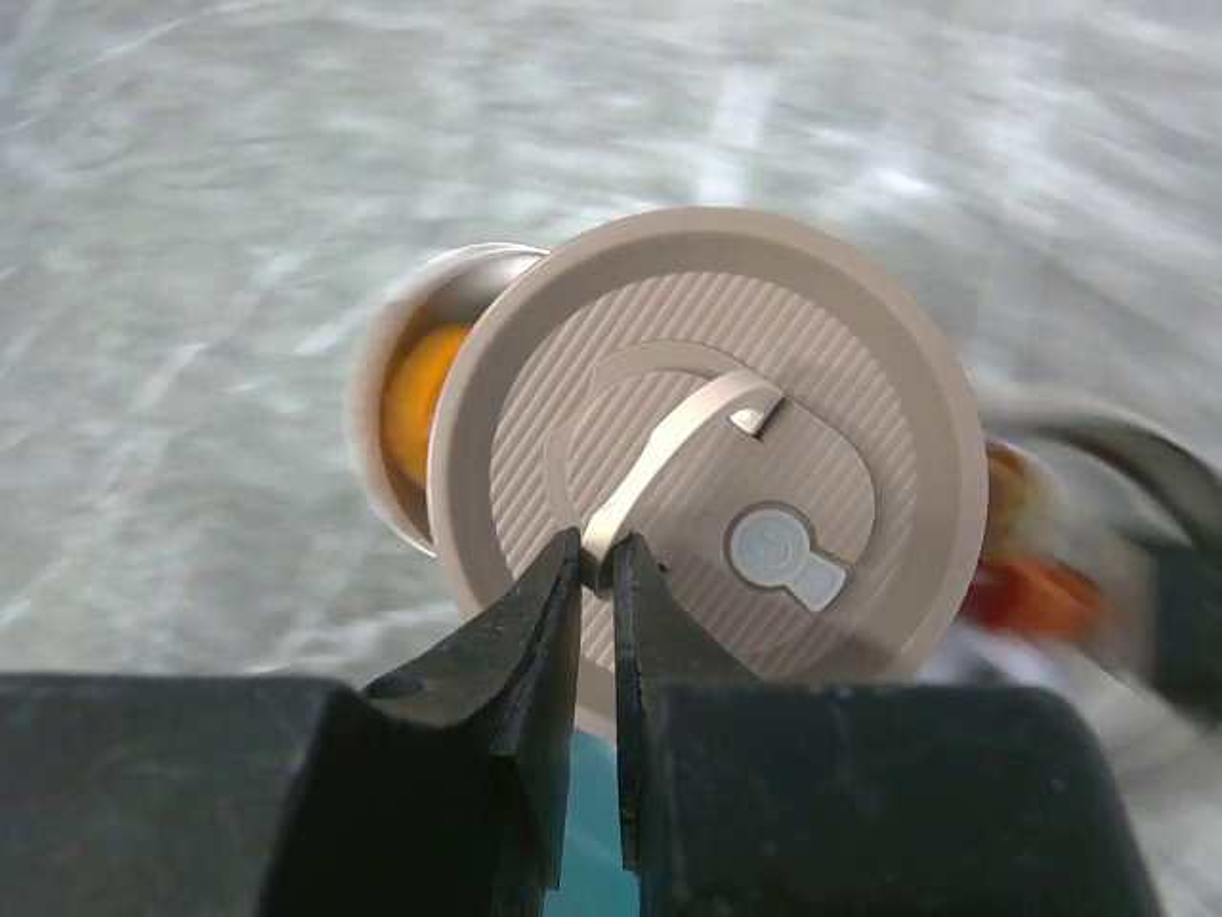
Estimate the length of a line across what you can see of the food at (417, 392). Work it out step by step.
Real size: about 4.8 cm
Edges: (398, 463), (436, 329)
Apparent size = sqrt((436 - 398)^2 + (463 - 329)^2) = 139 px
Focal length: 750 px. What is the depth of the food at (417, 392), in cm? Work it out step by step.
Depth = focal length * real size / apparent size = 750 * 4.8 / 139 = 25.9 cm
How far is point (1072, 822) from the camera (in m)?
0.03
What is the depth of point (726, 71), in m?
0.29
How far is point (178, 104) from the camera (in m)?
0.38
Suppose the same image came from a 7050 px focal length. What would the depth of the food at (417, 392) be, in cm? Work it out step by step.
Depth = focal length * real size / apparent size = 7050 * 4.8 / 139 = 243.5 cm
